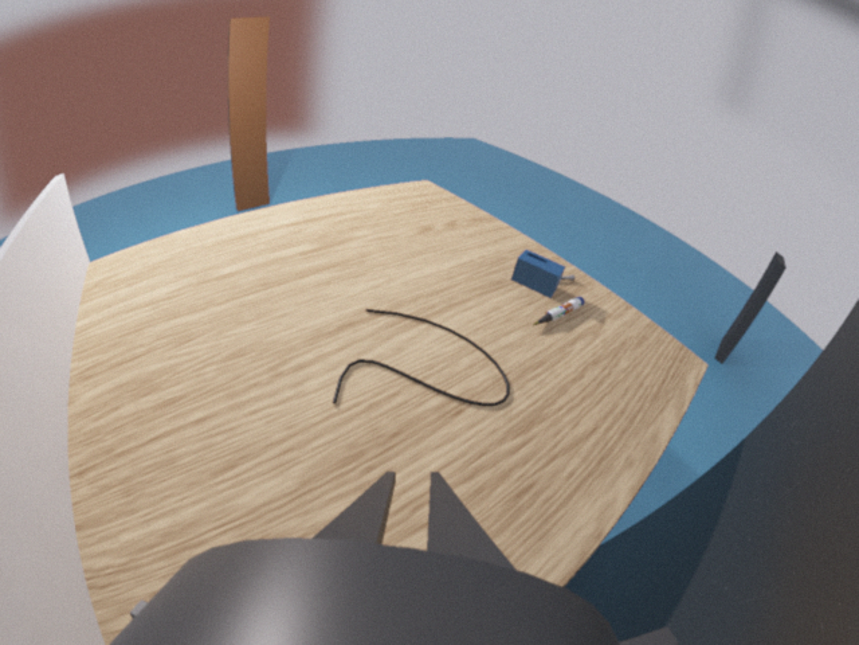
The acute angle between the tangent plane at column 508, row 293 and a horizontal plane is 0 degrees.
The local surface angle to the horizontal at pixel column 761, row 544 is 90 degrees.
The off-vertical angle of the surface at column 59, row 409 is 0 degrees.
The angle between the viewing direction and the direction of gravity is 50 degrees.
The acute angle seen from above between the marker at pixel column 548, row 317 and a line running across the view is 36 degrees.
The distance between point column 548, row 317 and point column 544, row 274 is 9.0 cm.
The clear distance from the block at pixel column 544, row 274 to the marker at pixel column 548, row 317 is 2.9 cm.
